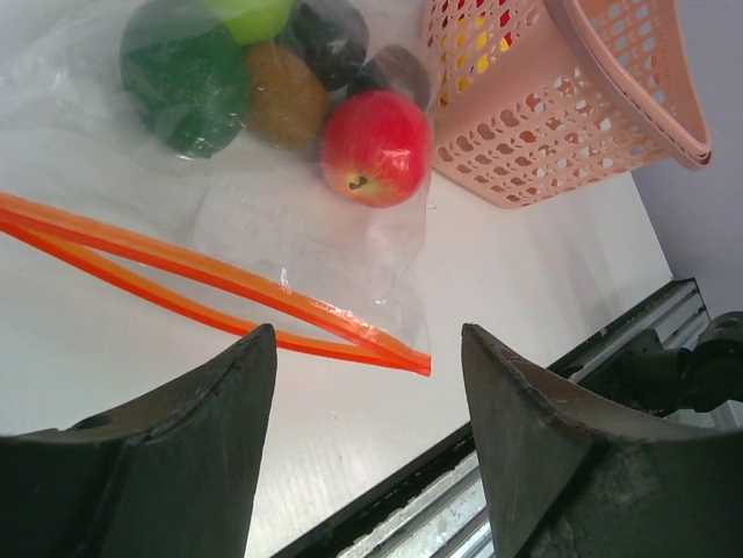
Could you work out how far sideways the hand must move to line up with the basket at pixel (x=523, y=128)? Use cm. 11 cm to the right.
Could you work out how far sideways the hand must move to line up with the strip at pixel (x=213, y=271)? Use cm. 7 cm to the left.
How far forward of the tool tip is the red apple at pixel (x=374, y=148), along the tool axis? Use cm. 17 cm.
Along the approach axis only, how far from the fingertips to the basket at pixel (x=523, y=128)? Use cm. 22 cm.
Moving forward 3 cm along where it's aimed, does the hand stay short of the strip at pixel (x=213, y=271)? Yes.
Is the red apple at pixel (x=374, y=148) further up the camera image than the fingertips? Yes.
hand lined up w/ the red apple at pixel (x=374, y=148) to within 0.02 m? No.
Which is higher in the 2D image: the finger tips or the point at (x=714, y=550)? The finger tips.
